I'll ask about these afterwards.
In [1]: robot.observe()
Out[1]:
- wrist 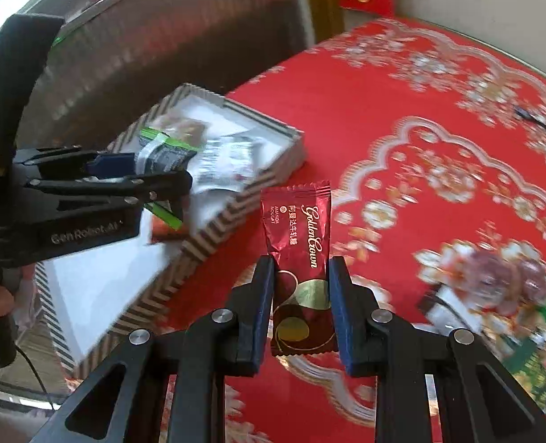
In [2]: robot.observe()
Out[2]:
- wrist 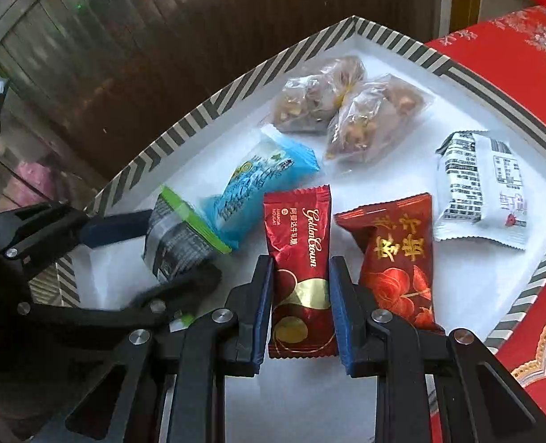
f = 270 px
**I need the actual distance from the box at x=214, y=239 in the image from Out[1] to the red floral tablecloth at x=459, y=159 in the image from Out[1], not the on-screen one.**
246 mm

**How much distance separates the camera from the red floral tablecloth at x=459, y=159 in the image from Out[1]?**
222 mm

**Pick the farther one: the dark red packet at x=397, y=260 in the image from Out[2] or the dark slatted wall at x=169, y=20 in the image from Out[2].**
the dark slatted wall

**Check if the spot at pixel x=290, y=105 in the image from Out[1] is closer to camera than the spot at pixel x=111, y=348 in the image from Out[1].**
no

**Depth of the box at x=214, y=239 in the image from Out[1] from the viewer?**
228 mm

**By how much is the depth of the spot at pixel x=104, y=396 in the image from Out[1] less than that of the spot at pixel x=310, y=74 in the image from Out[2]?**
103 mm

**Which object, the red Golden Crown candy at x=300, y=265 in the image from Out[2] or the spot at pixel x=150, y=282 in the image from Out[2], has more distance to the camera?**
the spot at pixel x=150, y=282 in the image from Out[2]

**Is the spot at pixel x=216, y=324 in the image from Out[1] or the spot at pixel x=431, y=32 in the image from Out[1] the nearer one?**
the spot at pixel x=216, y=324 in the image from Out[1]

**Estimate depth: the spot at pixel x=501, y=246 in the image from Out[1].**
172 mm

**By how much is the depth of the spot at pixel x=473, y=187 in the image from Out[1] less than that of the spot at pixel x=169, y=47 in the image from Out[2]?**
66 mm

